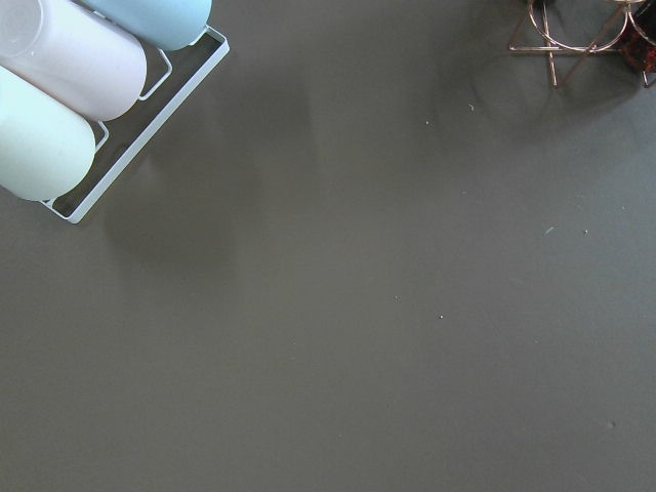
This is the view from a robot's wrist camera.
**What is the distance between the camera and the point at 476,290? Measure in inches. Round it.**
About 16in from the camera.

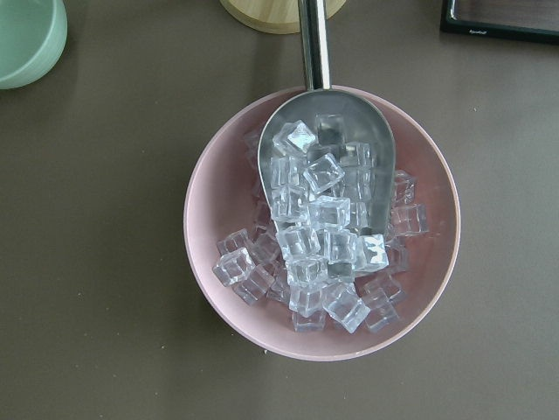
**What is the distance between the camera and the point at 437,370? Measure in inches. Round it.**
About 14in from the camera.

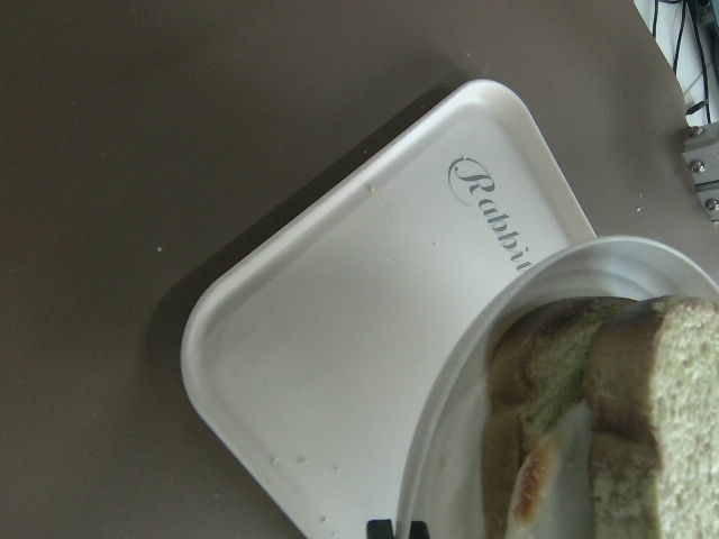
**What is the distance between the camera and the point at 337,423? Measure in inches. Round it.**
About 9in from the camera.

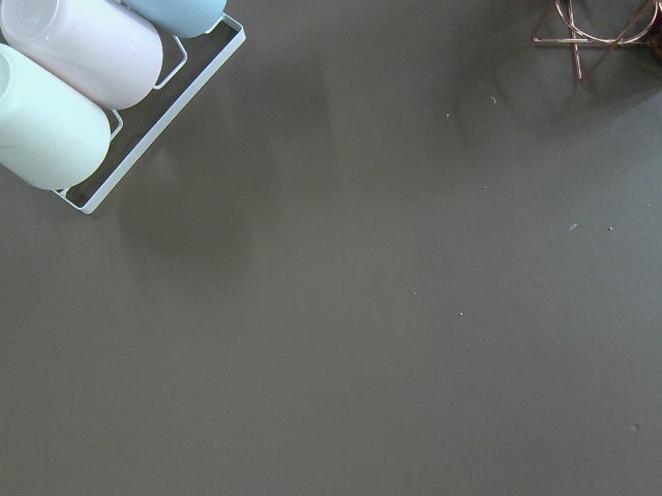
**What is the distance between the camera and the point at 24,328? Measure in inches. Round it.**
About 16in from the camera.

